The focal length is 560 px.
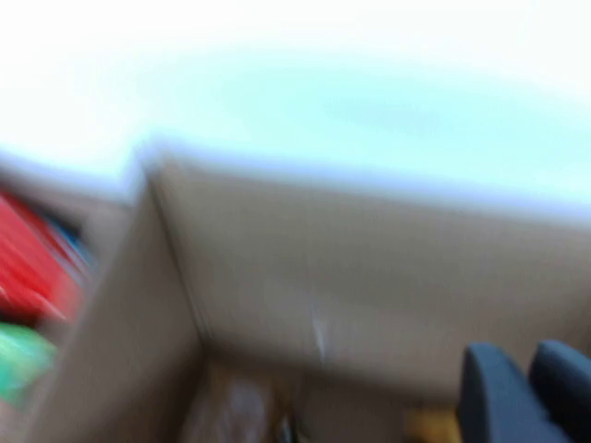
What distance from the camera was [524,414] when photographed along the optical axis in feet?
0.286

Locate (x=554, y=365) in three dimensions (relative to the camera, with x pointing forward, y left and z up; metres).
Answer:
(0.106, -0.049, -0.025)

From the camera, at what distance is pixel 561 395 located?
0.103 metres

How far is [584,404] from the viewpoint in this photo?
0.318 ft

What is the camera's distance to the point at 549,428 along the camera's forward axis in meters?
0.084

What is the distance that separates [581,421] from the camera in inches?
3.86

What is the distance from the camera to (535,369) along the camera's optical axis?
0.376 ft

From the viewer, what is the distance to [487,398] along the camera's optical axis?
3.69 inches

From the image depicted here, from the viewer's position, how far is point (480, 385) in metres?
0.099

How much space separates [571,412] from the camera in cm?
10.1
